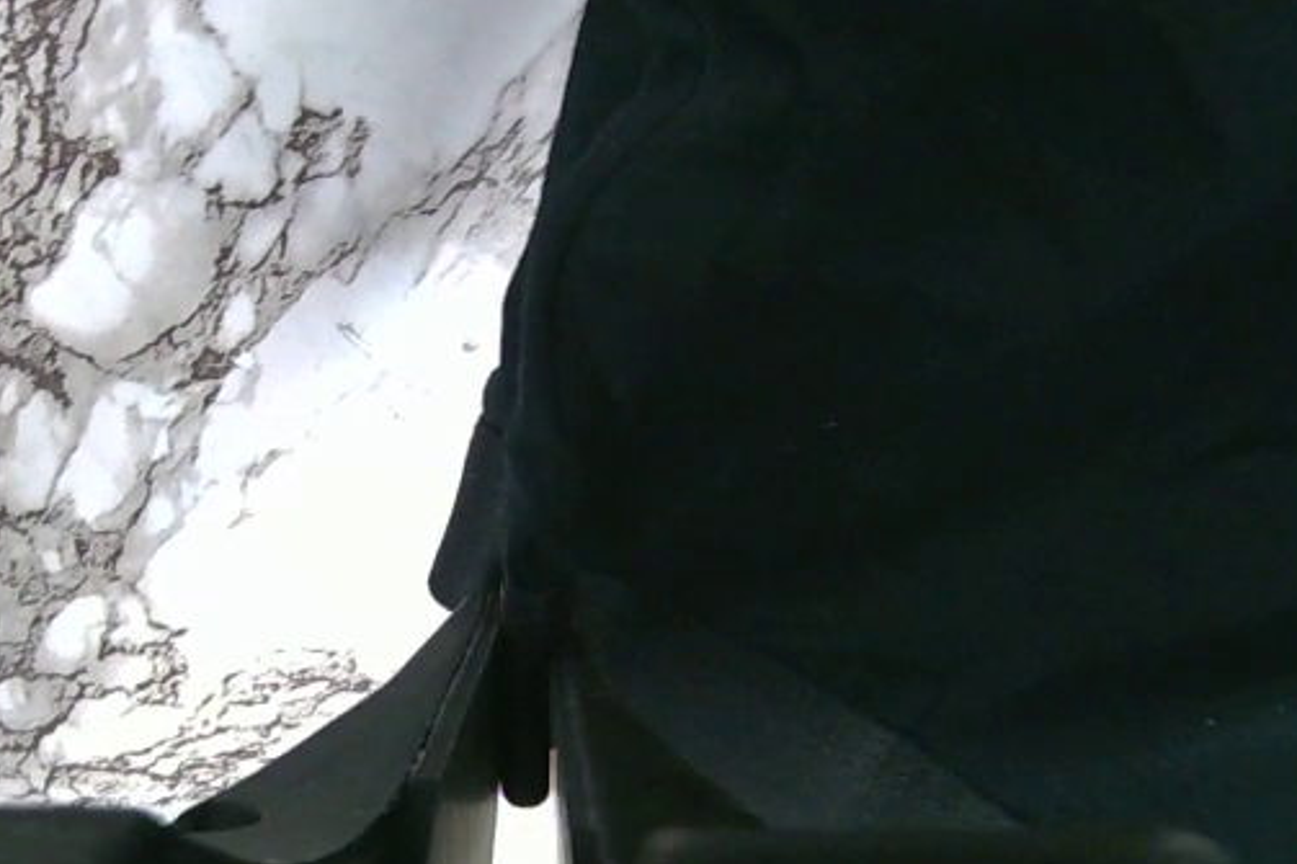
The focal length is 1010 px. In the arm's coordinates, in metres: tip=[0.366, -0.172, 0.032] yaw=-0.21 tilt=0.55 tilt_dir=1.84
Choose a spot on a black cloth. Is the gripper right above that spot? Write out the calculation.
Black cloth: at (942, 303)
Where the gripper would land: (535, 614)
Offset right in the picture ≈ 0.053 m
Offset up in the picture ≈ 0.052 m
Picture right, in the arm's axes = (cos(yaw), sin(yaw)) = (cos(-0.21), sin(-0.21)) = (0.978, -0.208)
Picture up, in the arm's axes = (-sin(yaw), cos(yaw)) = (0.208, 0.978)
Move = offset right · picture right + offset up · picture up = 0.053 · (0.978, -0.208) + 0.052 · (0.208, 0.978) = (0.063, 0.040) m
Target = tip + move = (0.366, -0.172) + (0.063, 0.040) = (0.429, -0.132) m
Distance to move = √(0.063² + 0.040²) = 0.075 m
Lined up (within 0.02 m)? 0.075 ≥ 0.02, so no
